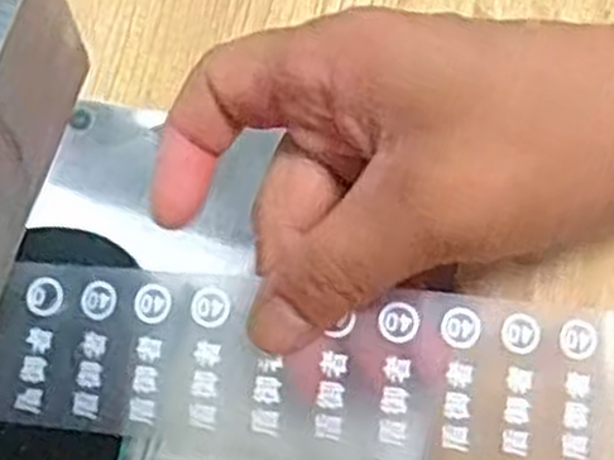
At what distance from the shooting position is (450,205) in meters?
0.215

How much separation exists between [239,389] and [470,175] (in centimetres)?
8.2

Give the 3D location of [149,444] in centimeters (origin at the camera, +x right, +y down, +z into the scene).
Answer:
(-4.0, 5.5, 25.3)

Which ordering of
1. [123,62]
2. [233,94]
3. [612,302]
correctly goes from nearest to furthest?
[233,94] → [612,302] → [123,62]

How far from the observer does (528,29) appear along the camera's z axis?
23.3cm

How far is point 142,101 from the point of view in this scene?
1.047ft

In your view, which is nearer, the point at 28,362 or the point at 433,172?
the point at 433,172

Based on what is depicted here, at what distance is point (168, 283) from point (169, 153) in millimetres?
34

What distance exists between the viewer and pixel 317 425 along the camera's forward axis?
248mm

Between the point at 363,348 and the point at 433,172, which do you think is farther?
the point at 363,348

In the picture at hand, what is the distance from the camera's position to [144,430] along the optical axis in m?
0.254

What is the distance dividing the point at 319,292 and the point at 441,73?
57 millimetres

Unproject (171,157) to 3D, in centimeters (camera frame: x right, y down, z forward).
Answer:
(-3.6, -1.9, 26.5)

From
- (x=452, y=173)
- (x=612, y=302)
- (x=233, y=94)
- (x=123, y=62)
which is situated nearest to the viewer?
(x=452, y=173)

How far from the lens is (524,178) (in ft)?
0.702

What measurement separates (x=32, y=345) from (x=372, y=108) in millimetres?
114

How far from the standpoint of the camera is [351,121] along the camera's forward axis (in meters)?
0.232

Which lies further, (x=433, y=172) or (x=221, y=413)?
(x=221, y=413)

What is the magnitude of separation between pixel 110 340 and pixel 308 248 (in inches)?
2.50

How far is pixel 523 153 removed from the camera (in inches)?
8.44

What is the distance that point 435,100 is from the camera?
219 mm

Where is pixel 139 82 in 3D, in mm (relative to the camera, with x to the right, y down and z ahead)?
(-53, -47, 322)
